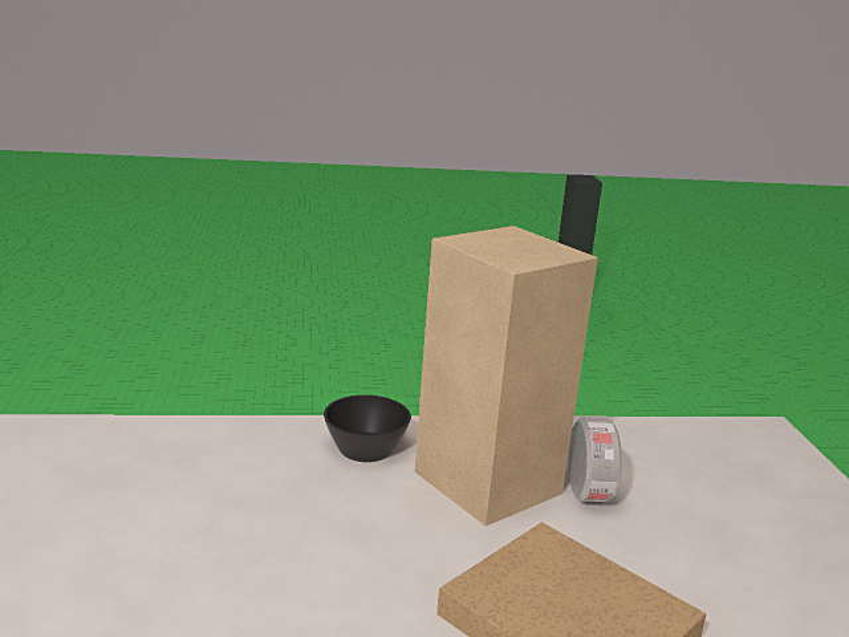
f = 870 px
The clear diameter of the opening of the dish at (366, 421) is 89mm.
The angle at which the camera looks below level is 22°.
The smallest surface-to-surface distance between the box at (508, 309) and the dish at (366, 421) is 22mm.
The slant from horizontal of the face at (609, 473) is 77°.
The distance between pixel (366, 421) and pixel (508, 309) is 297mm.
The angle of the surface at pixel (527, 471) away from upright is 0°.
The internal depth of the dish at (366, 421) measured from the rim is 38mm.
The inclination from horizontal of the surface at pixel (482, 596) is 0°.
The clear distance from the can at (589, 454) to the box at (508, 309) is 10mm.
